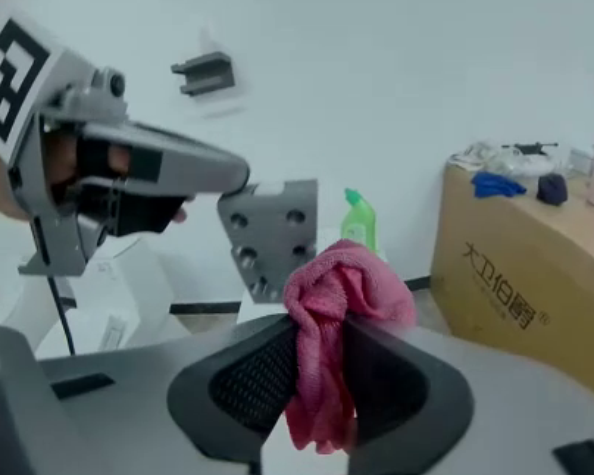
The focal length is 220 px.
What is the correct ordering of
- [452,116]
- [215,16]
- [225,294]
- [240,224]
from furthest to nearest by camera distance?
[225,294] → [452,116] → [215,16] → [240,224]

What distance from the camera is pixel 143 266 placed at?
2.346 feet

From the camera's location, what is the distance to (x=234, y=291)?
1021 millimetres

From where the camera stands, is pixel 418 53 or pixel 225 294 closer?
pixel 418 53

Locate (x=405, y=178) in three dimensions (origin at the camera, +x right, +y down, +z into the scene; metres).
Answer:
(0.390, -0.210, 0.724)

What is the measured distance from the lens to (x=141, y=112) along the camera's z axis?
24.82 inches

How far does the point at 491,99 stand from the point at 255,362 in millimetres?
995

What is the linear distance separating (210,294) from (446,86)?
4.228 feet

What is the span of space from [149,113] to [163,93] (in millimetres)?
93

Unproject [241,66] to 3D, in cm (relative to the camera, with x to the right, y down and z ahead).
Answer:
(-18.2, -50.8, 55.6)

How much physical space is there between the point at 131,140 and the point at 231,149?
0.658 metres

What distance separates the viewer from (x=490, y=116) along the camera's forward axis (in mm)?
559

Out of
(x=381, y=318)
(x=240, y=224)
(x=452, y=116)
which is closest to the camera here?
(x=381, y=318)

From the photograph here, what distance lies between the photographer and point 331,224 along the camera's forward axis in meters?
0.836

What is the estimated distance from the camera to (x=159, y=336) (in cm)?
75.6

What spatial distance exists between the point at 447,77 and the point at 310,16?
19.02 inches

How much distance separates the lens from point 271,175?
74.1 centimetres

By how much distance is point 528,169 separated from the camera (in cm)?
48.0

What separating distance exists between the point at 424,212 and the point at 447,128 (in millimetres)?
337

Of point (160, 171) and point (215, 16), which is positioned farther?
point (215, 16)

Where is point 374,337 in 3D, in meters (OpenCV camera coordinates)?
(0.030, 0.041, 0.084)

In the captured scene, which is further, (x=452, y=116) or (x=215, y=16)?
(x=452, y=116)

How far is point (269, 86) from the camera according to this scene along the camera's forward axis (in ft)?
1.921
